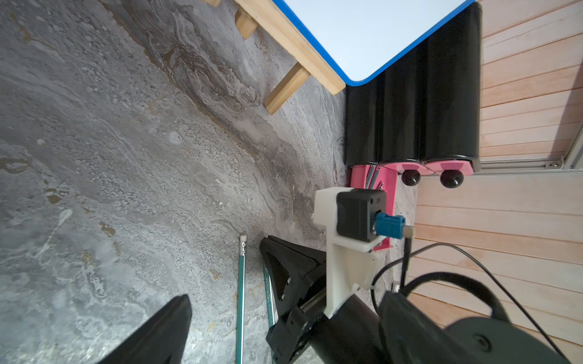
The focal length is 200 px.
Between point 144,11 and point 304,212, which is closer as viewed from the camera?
point 144,11

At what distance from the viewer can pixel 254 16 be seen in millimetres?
137

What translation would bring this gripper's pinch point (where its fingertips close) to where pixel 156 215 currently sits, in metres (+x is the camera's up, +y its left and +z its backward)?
(0.028, 0.106, -0.072)

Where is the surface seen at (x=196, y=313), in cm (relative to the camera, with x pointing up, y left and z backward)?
(-11.2, 8.3, -19.0)

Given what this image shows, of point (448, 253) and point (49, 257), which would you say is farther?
point (448, 253)

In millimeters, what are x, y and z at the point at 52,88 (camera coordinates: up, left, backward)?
(57, 146, -127)

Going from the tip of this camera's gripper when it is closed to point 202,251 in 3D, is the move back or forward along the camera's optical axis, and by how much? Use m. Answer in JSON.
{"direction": "forward", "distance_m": 0.099}

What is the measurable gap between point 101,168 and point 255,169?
0.132 metres

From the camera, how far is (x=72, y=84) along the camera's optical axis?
13.3 centimetres

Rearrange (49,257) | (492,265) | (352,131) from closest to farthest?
(49,257) < (352,131) < (492,265)

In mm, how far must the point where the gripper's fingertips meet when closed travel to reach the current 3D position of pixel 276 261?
119

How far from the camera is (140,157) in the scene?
0.159 meters

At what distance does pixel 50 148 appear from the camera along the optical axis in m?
0.126

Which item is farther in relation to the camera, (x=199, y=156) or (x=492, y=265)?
(x=492, y=265)

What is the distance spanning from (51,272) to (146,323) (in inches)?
4.24

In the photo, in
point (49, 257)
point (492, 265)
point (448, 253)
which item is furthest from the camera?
point (448, 253)

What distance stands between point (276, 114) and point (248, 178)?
8.9 cm

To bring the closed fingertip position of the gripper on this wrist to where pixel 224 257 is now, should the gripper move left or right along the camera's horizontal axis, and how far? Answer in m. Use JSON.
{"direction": "left", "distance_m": 0.064}

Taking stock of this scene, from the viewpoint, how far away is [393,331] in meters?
0.081

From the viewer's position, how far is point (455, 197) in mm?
755

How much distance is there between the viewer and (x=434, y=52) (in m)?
0.291

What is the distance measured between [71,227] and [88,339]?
7.3 cm

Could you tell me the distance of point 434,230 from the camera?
76.1cm

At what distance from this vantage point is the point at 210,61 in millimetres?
198

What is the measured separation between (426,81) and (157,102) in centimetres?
34.6

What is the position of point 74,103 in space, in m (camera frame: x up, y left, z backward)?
(0.051, 0.139, -0.133)

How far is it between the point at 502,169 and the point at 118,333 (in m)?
1.015
